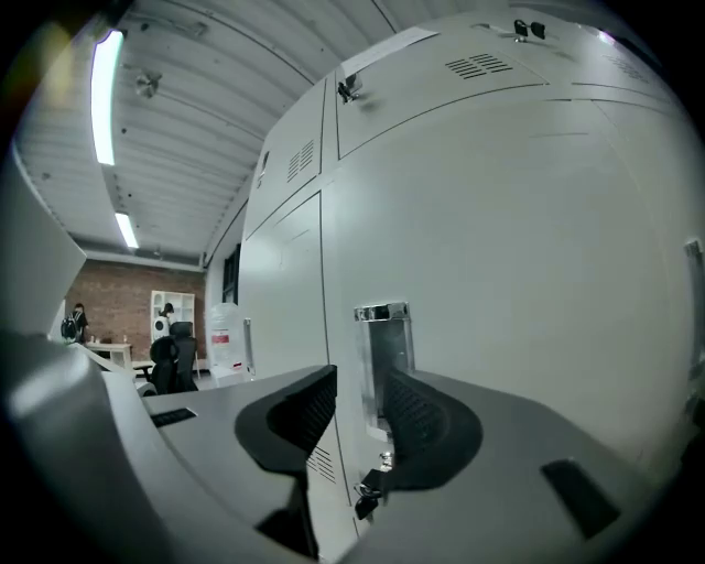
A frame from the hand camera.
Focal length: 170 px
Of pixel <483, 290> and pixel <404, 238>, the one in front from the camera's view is pixel <483, 290>.
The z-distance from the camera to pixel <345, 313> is 6 inches.
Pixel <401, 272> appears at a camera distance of 5 inches.
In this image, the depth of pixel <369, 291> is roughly 6 inches.
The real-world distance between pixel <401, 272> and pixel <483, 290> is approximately 2 inches.
